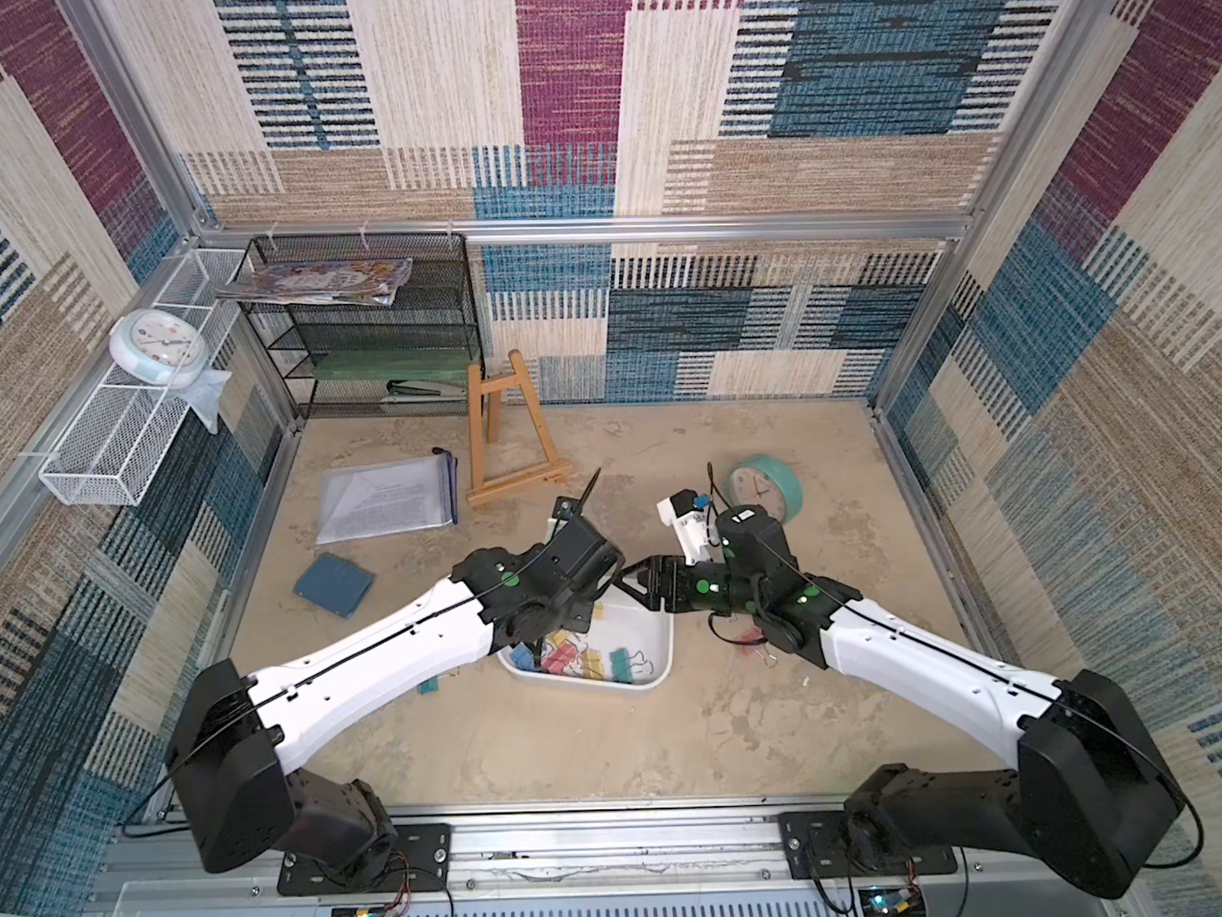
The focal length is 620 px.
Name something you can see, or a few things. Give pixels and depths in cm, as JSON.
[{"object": "black stapler on shelf", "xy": [397, 385], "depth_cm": 112.1}, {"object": "clear zip document pouch", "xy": [360, 502], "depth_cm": 108.1}, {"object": "wooden mini easel", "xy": [512, 447], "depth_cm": 116.9}, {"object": "blue folded cloth", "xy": [331, 578], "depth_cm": 97.8}]
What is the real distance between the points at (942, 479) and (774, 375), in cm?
34.9
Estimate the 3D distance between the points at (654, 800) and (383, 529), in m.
0.584
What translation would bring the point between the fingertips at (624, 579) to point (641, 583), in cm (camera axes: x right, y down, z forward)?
2.5, 0.7, 1.6
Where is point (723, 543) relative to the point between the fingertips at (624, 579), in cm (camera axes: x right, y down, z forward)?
9.1, -6.7, -14.8
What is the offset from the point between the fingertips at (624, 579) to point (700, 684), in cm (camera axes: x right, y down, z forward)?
11.5, 16.2, 6.9
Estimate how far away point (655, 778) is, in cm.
80.7
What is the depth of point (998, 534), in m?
0.949
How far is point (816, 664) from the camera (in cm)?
60.6
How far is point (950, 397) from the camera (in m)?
1.052
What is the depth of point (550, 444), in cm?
105.1
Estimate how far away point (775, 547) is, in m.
0.642
